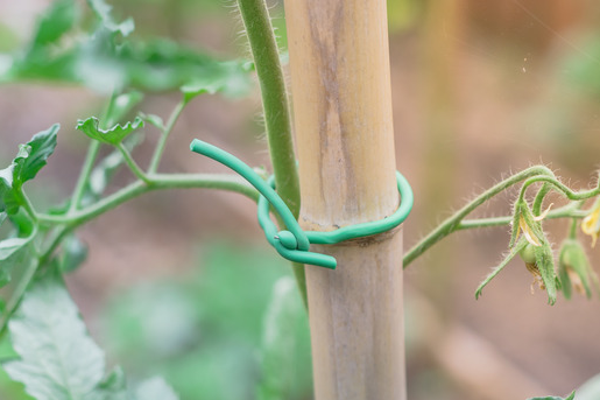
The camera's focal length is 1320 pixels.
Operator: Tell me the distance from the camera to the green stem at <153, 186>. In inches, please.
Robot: 14.8 inches
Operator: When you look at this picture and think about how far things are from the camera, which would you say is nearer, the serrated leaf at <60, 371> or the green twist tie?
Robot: the green twist tie
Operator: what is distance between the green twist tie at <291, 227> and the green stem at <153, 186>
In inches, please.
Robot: 2.3 inches
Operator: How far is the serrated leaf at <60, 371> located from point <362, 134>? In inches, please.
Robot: 5.1 inches
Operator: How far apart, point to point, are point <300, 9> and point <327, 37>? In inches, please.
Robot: 0.4 inches
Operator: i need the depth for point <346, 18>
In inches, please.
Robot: 12.7 inches
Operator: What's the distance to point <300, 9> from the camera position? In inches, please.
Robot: 12.8 inches
